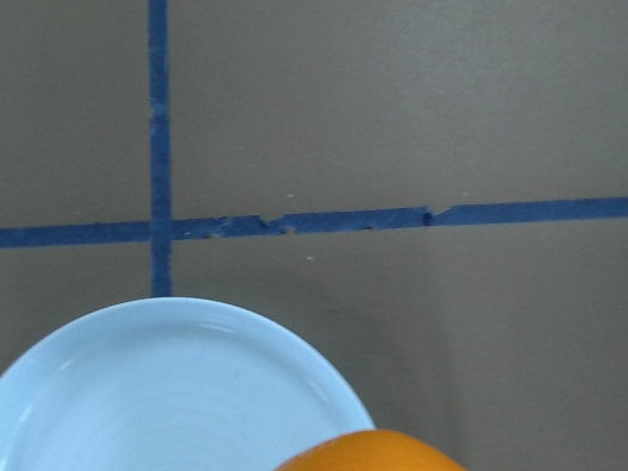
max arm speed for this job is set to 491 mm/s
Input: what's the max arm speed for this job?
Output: the max arm speed is 491 mm/s.
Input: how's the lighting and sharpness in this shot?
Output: dim and a bit soft
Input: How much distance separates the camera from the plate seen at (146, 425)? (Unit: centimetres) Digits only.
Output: 24.6
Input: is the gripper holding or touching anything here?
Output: no gripper fingers are in view, so i can't tell if it's holding anything.
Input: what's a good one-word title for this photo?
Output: tabletop
